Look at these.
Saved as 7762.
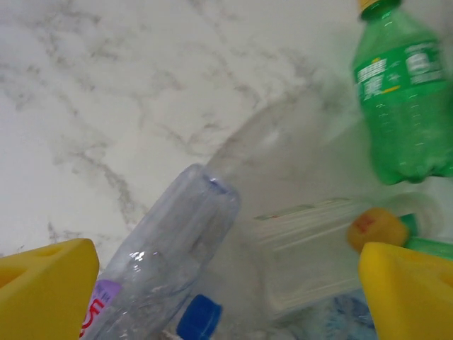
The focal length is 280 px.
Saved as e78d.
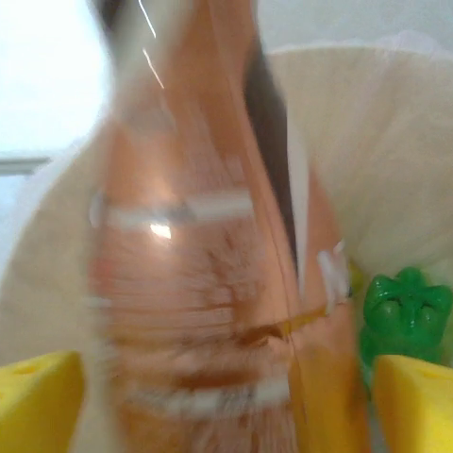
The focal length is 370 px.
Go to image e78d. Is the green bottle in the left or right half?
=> Right.
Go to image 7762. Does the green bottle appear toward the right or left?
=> Right.
